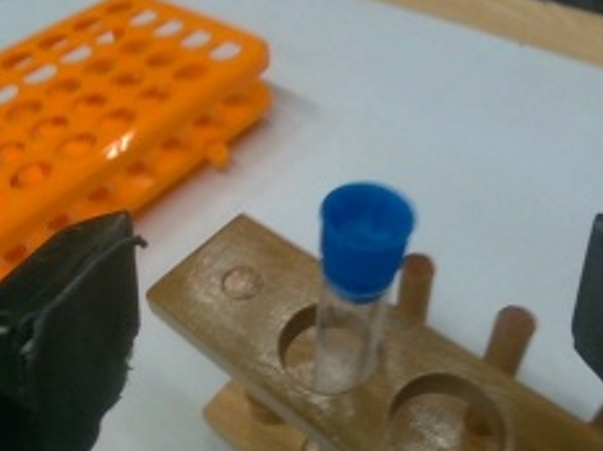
Which has the larger depth value, the wooden rack at column 426, row 426 or pixel column 426, row 178? Return JSON. Answer: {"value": "pixel column 426, row 178"}
the camera and the single blue-capped tube at column 353, row 282 less than 5 inches apart? Return JSON. Answer: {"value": true}
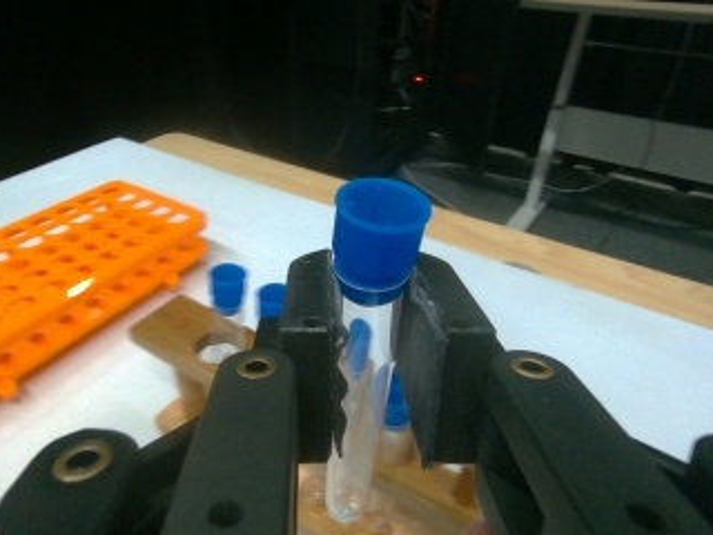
Which has the larger depth value, the wooden rack at column 183, row 335 or pixel column 406, row 67? Return JSON. Answer: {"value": "pixel column 406, row 67"}
the camera and pixel column 482, row 435 less than 2 inches apart? Return JSON. Answer: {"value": false}
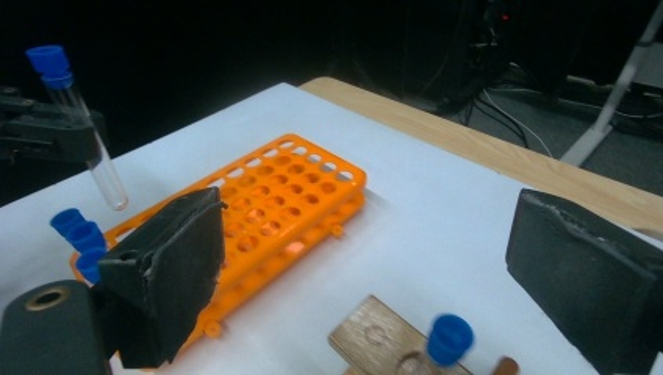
Which has the larger depth value, the wooden rack at column 374, row 335 or pixel column 346, row 82? Return JSON. Answer: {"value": "pixel column 346, row 82"}
the camera and the blue-capped tube at column 447, row 336 less than 4 inches apart? Return JSON. Answer: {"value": false}
